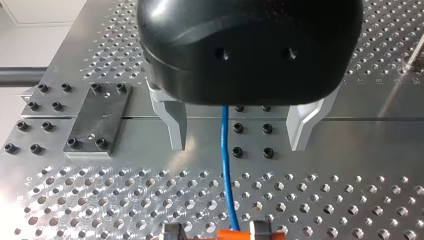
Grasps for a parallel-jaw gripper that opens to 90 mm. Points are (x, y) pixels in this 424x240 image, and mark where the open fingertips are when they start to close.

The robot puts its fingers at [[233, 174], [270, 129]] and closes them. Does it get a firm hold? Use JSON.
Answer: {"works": false, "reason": "misses"}

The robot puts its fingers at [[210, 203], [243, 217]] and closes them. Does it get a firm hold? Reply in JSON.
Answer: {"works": true}

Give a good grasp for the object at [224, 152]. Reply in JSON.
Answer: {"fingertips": [[214, 163], [251, 119]]}

